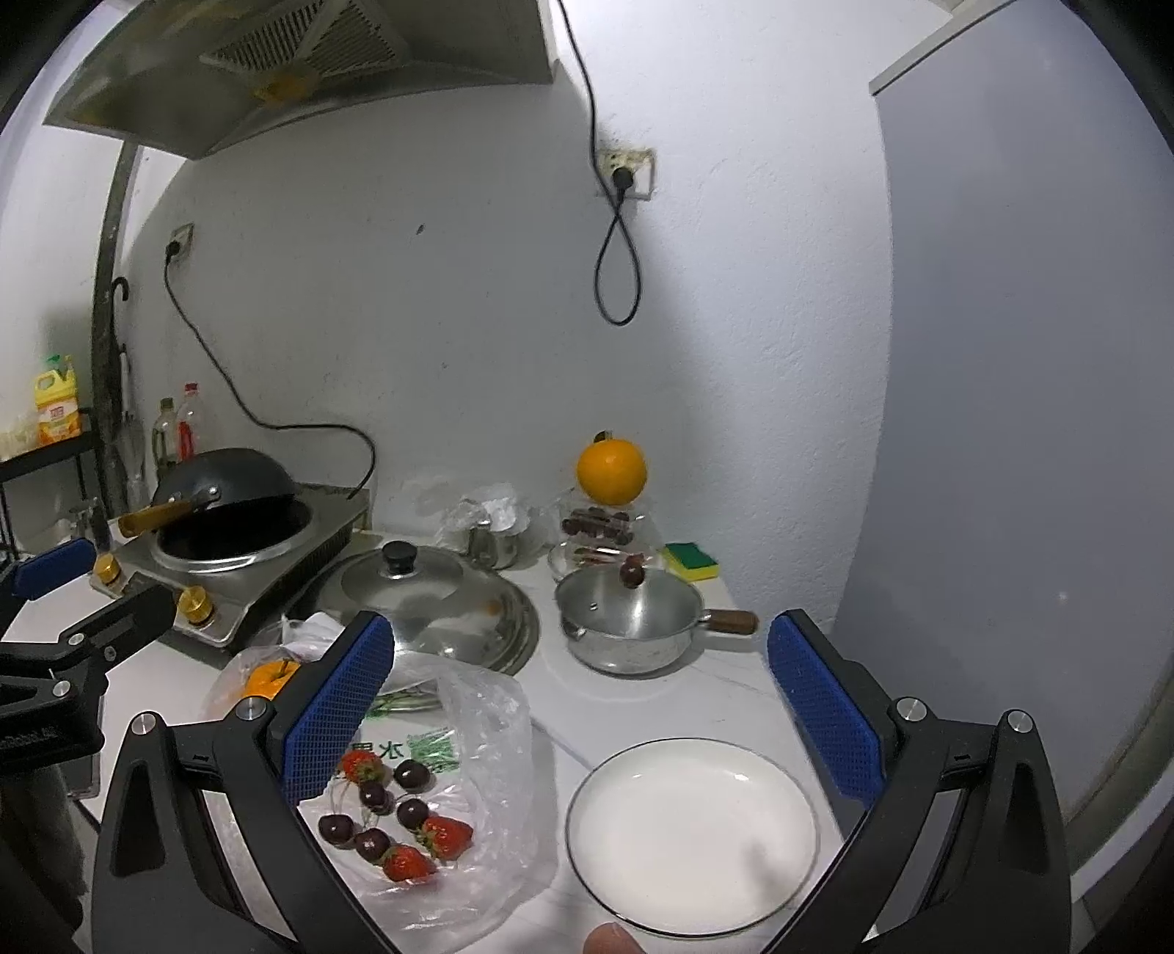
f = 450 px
Question: The large orange near (x=613, y=475) — how wide is it in reality? Round it. Spell it out.
Answer: four inches

Question: I want to know how far the white plate near (x=687, y=836) is from the round dark cherry near (x=413, y=813). Round it. Spell it out.
Answer: eight inches

Question: As seen in the photo, which lies farther from the camera: the large orange near (x=613, y=475) or the white plate?
Answer: the large orange

